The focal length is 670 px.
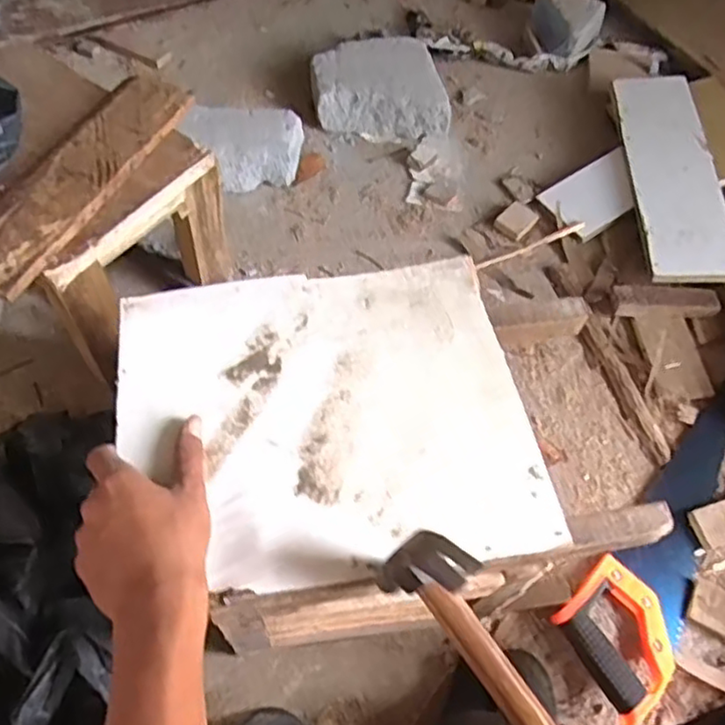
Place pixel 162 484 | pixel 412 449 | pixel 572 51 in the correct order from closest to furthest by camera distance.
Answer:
pixel 162 484 → pixel 412 449 → pixel 572 51

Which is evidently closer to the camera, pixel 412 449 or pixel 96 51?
pixel 412 449

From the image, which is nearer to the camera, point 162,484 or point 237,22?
point 162,484

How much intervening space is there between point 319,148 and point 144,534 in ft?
2.56

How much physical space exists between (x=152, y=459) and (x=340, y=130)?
741 mm

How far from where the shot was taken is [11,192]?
67.3cm

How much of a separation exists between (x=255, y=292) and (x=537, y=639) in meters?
0.45

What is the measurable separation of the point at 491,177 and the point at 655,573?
61.5 centimetres

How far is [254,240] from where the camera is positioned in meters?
0.95

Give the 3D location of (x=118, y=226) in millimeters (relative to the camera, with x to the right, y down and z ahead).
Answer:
(-244, -136, 668)

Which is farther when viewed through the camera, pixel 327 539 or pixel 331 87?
pixel 331 87

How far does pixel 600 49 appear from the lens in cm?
119.9

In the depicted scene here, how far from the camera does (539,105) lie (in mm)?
1139

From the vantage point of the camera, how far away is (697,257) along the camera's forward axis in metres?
0.90

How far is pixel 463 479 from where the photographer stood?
497mm

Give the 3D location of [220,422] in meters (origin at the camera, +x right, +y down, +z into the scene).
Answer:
(-0.108, 0.046, 0.508)

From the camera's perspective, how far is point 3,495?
2.111ft

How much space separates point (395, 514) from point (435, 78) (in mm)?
820

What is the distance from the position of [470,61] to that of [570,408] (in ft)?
2.21

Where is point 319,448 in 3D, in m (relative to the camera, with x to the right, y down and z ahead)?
(-0.032, 0.065, 0.502)

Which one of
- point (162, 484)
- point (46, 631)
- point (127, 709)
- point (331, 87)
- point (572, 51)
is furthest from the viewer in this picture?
point (572, 51)

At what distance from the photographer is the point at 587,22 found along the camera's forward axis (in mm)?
1158

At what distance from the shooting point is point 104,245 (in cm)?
66.3
